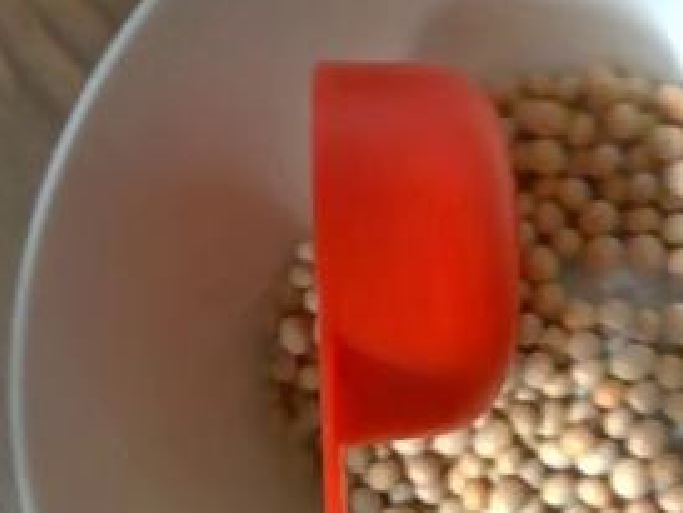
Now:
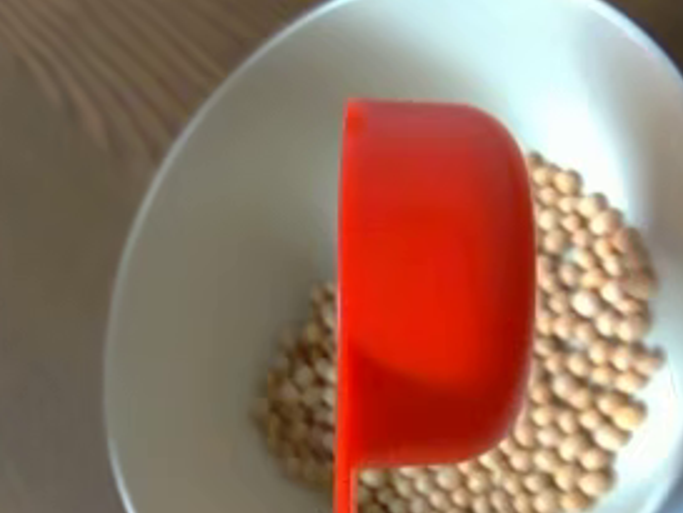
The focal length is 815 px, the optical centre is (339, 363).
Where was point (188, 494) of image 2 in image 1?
out of view
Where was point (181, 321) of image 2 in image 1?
[114, 311]
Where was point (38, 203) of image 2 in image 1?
out of view
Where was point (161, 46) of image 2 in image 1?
out of view
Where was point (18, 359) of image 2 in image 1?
out of view
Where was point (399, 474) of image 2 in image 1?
out of view
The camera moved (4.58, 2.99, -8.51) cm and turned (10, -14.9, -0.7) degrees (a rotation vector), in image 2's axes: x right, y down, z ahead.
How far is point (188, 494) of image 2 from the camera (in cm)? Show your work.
Same point in image 1: out of view, so can't triangulate
Estimated depth ≈ 22.8 cm
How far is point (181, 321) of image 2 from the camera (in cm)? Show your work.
Same point in image 1: (114, 311)
Lens distortion: small
With the camera's turn undone = (114, 311) rotated by (-10, 14.9, 0.7) degrees = (331, 452)
Shift in x = 331 − 181 = 150 px
Pixels from centre = 331 − 339 = -8 px
Depth = (focal length × move right − pixels from centre × move ahead) / shift = (815 × 4.58 − (-8) × (-8.51)) / 150 = (3732.7 − 68.08) / 150 = 3664.62 / 150 = 24.4 cm
